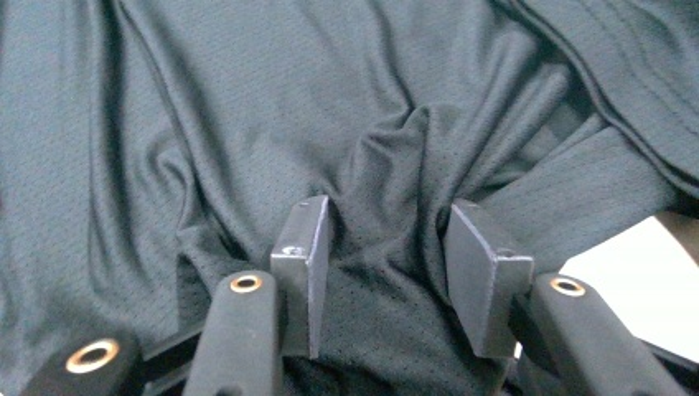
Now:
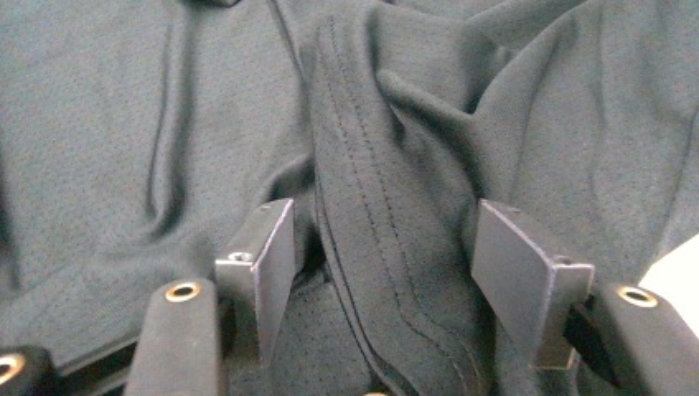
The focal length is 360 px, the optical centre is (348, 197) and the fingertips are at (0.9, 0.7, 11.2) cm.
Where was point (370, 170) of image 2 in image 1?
[241, 138]
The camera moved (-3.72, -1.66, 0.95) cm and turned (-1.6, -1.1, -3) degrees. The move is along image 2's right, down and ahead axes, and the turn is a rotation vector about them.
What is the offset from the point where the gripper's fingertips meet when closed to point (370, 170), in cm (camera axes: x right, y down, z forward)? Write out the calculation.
Same point in image 1: (241, 138)
Lens distortion: small
With the camera's turn undone = (241, 138) rotated by (1.6, 1.1, 3) degrees = (251, 123)
Parallax in x = 251 - 370 = -119 px
Pixels from centre = 251 - 348 = -97 px
Depth = (focal length * move right - pixels from centre * move ahead) / parallax = (360 * (-3.72) - (-97) * 0.95) / (-119) = (-1339.2 - (-92.15)) / (-119) = -1247.05 / (-119) = 10.5 cm
Right of the camera = (x - centre x) * depth / focal length = (370 - 348) * 10.5 / 360 = 0.6 cm
Down from the camera = (y - centre y) * depth / focal length = (170 - 197) * 10.5 / 360 = -0.8 cm
From the fingertips = (right, down, depth) - fingertips = (0.6, -0.8, 10.5) - (0.9, 0.7, 11.2) = (-0.3, -1.5, -0.7) cm
Between the fingers? maybe
